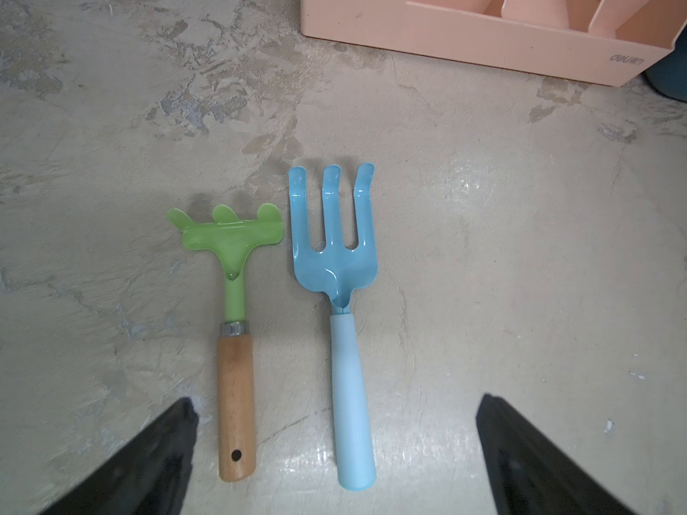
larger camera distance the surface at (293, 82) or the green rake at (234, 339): surface at (293, 82)
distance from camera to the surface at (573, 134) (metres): 0.274
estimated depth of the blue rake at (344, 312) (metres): 0.204
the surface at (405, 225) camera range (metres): 0.237
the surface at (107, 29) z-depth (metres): 0.231
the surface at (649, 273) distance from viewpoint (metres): 0.261
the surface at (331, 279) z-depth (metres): 0.214
